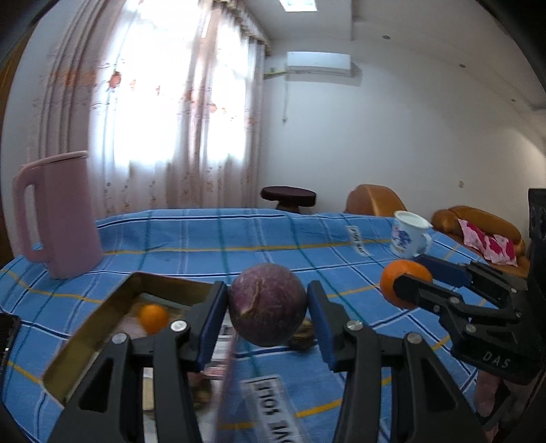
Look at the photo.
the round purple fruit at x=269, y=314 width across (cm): 4
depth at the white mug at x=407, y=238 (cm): 41
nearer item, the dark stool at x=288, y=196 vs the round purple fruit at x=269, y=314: round purple fruit
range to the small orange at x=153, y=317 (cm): 18
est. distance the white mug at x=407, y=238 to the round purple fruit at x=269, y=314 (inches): 18
